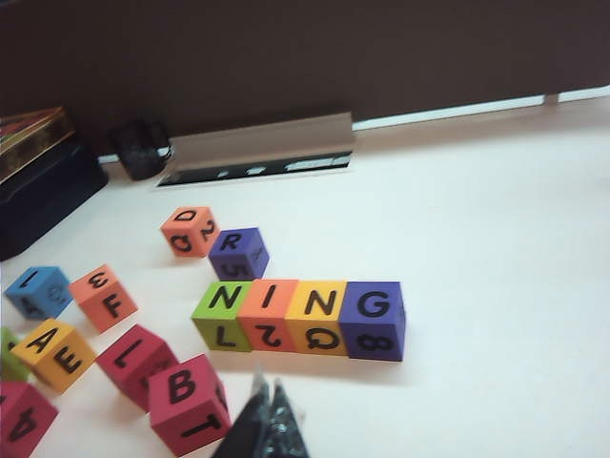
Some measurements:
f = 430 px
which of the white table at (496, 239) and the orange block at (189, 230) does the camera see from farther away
orange block

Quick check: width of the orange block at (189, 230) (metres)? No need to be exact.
0.07

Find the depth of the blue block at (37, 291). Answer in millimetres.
541

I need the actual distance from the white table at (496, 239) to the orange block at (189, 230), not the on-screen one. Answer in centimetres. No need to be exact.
38

